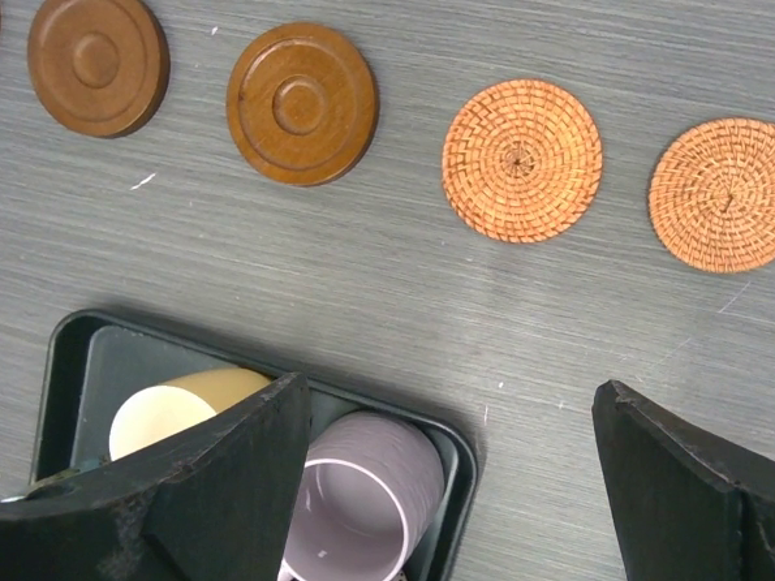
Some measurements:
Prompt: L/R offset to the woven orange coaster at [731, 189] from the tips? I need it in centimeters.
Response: right: 17.6 centimeters

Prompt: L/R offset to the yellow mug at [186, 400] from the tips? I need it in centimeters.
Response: left: 15.8 centimeters

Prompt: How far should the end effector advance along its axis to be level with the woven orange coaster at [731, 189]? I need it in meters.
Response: 0.211 meters

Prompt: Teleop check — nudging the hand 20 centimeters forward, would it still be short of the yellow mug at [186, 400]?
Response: no

